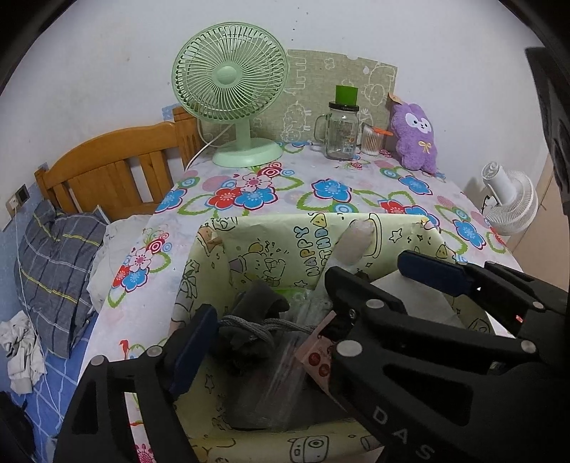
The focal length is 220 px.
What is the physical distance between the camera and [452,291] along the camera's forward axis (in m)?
0.103

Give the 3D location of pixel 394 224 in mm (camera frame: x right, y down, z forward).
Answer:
(91, -21, 170)

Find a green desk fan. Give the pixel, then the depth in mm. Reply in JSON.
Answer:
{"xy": [232, 93], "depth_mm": 310}

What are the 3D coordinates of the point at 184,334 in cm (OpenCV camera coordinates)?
(-4.2, 3.5, 7.8)

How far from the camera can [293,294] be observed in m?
0.190

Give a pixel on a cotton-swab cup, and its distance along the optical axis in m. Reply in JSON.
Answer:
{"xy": [371, 139], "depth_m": 0.511}

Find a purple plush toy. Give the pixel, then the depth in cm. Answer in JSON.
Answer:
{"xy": [415, 139], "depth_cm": 45.6}

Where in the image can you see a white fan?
(509, 199)

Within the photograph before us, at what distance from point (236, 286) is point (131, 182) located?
71.8 centimetres

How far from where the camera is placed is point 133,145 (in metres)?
0.514

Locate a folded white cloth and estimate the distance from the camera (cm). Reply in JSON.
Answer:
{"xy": [413, 292], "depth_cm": 13.2}

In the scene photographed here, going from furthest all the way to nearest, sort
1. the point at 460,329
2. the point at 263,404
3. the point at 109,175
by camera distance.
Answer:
the point at 109,175, the point at 263,404, the point at 460,329

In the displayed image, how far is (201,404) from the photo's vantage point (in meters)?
0.093

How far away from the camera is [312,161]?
481 mm

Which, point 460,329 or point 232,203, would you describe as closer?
point 460,329

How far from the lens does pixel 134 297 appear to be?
0.217 meters

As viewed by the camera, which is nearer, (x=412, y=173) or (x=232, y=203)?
(x=232, y=203)

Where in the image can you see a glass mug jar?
(340,132)

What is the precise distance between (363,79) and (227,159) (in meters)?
0.442

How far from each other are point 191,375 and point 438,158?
876 mm

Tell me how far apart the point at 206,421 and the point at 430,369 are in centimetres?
11.7

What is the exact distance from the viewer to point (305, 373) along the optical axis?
0.402ft

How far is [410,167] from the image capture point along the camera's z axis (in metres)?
0.487
